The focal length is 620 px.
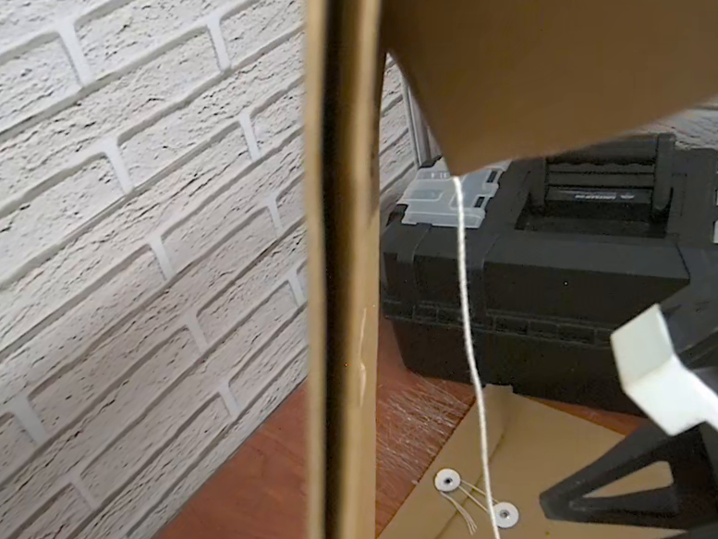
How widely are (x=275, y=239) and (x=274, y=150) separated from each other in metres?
0.09

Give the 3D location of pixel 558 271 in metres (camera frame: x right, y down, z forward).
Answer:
(0.173, 0.003, 0.559)

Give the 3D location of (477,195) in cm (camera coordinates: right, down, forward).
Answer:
(12.0, -7.0, 65.6)

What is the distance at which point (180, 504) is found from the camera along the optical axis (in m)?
0.67

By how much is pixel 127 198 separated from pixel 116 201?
0.01m

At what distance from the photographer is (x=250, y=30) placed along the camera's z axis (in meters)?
0.62

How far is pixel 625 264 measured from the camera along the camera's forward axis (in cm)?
53.8

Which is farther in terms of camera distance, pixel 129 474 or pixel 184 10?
pixel 129 474

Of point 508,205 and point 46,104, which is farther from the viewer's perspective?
point 508,205

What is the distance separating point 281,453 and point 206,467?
86 mm

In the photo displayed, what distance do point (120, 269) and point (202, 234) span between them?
95mm

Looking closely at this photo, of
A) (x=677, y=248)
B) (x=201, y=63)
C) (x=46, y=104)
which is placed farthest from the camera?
(x=201, y=63)

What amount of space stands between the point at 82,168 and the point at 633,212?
19.31 inches

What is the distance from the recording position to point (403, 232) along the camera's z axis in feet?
2.11

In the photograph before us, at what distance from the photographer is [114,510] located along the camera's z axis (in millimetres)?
603

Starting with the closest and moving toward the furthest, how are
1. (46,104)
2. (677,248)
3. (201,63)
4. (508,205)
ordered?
(46,104), (677,248), (201,63), (508,205)

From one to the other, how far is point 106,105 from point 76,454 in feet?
0.97

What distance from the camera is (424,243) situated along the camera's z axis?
0.62 metres

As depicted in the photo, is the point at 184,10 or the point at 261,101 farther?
the point at 261,101

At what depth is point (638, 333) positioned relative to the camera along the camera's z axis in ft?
0.81

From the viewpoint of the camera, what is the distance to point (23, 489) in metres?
0.53

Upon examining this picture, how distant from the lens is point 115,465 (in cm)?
59.4

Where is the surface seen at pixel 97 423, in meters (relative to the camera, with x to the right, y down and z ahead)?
(-0.248, 0.137, 0.571)
